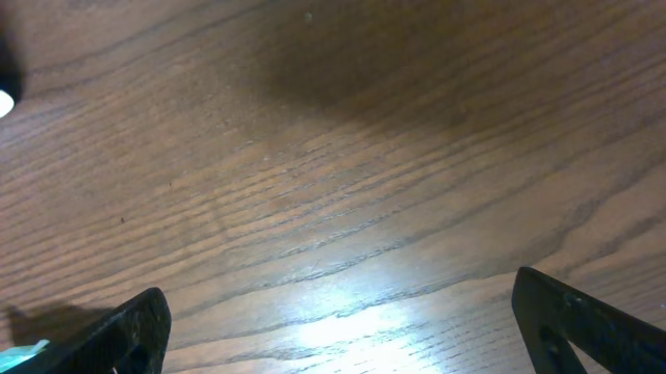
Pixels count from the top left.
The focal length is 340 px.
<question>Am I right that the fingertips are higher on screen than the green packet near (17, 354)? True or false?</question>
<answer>True.</answer>
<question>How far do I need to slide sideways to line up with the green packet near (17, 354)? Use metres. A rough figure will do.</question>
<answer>Left: 0.18m.</answer>
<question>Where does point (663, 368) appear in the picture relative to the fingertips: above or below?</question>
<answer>Below.</answer>
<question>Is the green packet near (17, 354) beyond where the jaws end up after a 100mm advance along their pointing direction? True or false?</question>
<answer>False.</answer>
